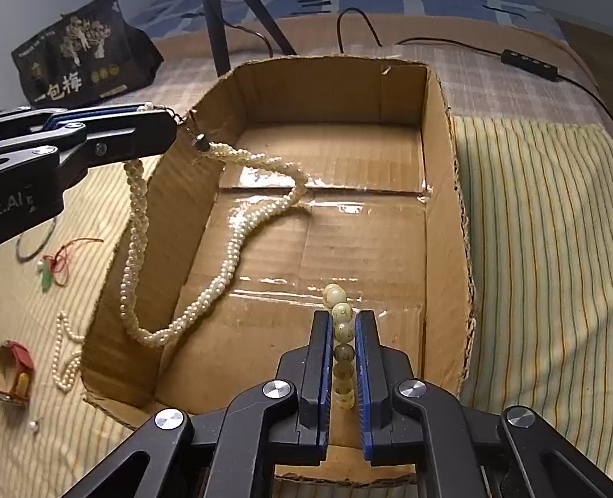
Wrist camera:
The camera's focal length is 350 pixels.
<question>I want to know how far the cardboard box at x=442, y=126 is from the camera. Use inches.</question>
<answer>Approximately 7.6 inches</answer>
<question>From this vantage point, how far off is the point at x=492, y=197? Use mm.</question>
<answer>Approximately 219 millimetres</answer>
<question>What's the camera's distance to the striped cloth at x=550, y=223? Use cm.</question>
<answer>Approximately 19.9 centimetres</answer>
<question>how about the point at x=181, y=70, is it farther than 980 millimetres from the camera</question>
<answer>No</answer>
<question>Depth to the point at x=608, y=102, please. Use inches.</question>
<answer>Approximately 28.2 inches</answer>
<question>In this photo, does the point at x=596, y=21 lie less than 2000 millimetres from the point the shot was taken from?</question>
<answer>Yes</answer>
